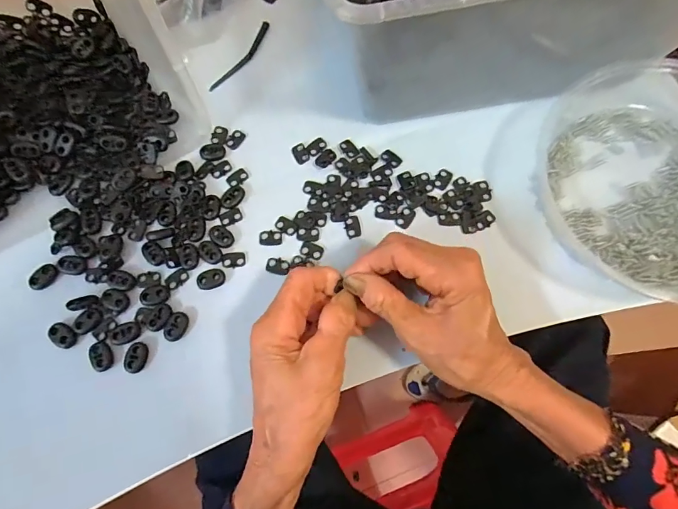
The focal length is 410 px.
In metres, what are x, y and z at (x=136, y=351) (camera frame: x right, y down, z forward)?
(-0.150, 0.072, 0.304)

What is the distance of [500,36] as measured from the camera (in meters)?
0.353

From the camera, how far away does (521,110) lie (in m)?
0.349

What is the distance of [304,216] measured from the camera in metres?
0.339

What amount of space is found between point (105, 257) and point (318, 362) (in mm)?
201

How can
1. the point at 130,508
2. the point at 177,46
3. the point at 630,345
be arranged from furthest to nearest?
the point at 630,345, the point at 130,508, the point at 177,46

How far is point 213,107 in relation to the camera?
369 mm

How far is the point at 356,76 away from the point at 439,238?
16.2cm

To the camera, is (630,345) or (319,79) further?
(630,345)

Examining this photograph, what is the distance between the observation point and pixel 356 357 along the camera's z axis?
0.311 meters

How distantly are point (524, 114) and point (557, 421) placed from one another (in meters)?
0.241

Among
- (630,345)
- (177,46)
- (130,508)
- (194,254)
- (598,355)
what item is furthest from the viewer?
(630,345)

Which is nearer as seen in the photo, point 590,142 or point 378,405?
point 590,142

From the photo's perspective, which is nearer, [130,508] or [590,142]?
[590,142]

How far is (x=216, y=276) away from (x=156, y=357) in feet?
0.241

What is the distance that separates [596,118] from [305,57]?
25.9 cm

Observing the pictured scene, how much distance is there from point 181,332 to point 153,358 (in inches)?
1.08

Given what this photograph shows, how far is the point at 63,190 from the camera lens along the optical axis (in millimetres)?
337

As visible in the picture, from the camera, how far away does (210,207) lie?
340 mm

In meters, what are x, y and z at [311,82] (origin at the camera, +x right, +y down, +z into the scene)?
(-0.025, -0.157, 0.375)

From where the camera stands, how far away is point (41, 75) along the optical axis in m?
0.345

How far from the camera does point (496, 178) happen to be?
13.42 inches

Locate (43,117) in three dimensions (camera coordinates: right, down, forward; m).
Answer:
(-0.244, -0.112, 0.339)
